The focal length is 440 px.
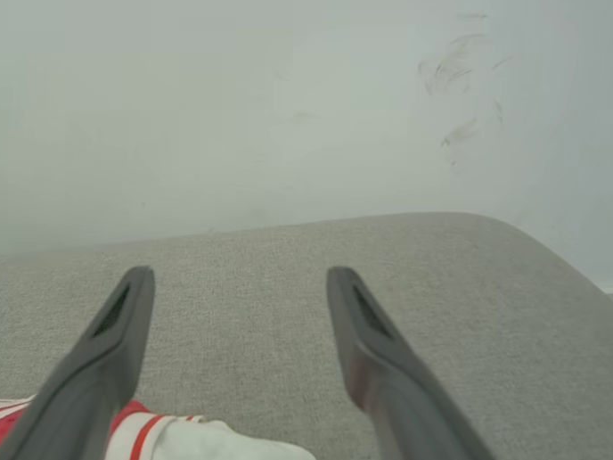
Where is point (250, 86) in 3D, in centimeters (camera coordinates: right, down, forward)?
(-7.0, -17.9, 54.5)

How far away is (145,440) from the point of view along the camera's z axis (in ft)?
0.49

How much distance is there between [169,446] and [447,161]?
0.57m

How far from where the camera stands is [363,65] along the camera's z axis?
0.56 meters

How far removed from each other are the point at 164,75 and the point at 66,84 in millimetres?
122

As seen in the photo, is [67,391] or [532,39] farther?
[532,39]

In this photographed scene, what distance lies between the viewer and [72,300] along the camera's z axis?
0.33m

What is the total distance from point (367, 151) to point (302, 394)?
0.42 meters

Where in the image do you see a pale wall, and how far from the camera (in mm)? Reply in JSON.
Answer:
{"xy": [200, 71], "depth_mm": 526}

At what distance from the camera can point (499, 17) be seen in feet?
1.85

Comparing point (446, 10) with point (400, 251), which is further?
point (446, 10)

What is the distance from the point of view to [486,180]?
26.22 inches

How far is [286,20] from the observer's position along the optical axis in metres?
0.52

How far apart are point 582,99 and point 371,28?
306 mm

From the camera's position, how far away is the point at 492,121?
2.055ft

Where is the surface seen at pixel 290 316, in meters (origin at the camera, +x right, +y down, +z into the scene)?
(-0.012, 0.063, 0.318)

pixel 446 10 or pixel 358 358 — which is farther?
pixel 446 10

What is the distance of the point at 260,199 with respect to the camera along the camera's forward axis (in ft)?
2.03
